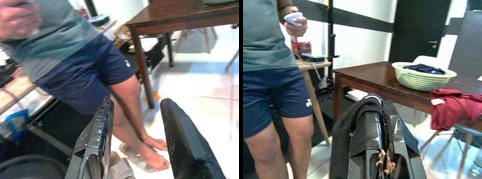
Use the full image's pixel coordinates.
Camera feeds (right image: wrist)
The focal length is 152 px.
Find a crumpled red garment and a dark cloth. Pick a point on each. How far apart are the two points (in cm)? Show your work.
Crumpled red garment: at (452, 108), depth ≈ 51.5 cm
Dark cloth: at (343, 141), depth ≈ 9.8 cm
Difference across the image ≈ 32.4 cm
Depth difference = 51.5 - 9.8 = 41.7 cm
Distance = √(difference across the image² + depth difference²) = √(32.4² + 41.7²) = 52.8 cm
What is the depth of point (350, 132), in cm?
9.6
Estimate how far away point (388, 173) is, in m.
0.064
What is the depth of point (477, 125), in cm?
49.8
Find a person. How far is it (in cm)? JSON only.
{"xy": [269, 74], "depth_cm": 54.3}
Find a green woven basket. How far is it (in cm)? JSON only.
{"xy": [422, 80], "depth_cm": 60.5}
